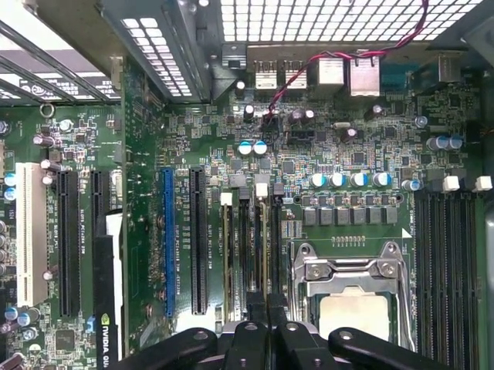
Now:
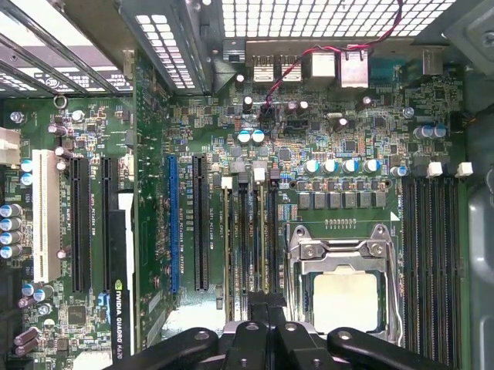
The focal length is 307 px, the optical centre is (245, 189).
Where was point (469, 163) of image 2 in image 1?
[488, 177]
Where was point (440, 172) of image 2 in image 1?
[457, 187]
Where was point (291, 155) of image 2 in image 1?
[295, 167]
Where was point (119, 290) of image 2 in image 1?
[106, 325]
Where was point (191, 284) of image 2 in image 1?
[188, 306]
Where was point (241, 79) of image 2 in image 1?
[241, 85]
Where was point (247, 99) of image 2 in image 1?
[248, 107]
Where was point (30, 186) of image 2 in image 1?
[14, 201]
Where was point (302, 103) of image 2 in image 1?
[307, 112]
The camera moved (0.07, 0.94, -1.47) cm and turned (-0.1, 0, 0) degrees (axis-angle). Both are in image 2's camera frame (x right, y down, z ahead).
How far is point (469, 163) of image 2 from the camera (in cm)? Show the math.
Match in image 1: (488, 177)
Lens distortion: small
With the camera's turn undone = (488, 177) rotated by (0.1, 0, 0) degrees = (488, 176)
Shift in x = 488 - 469 = 19 px
Pixels from centre = 488 - 245 = 243 px
Depth = (focal length * move right - pixels from centre * move ahead) / shift = (307 * 0.07 - 243 * (-1.47)) / 19 = (21.49 - (-357.21)) / 19 = 378.7 / 19 = 19.9 cm
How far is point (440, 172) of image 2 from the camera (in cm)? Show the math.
Match in image 1: (457, 187)
Lens distortion: small
With the camera's turn undone = (457, 187) rotated by (0.1, 0, 0) degrees = (457, 186)
Shift in x = 457 - 440 = 17 px
Pixels from centre = 457 - 245 = 212 px
Depth = (focal length * move right - pixels from centre * move ahead) / shift = (307 * 0.07 - 212 * (-1.47)) / 17 = (21.49 - (-311.64)) / 17 = 333.13 / 17 = 19.6 cm
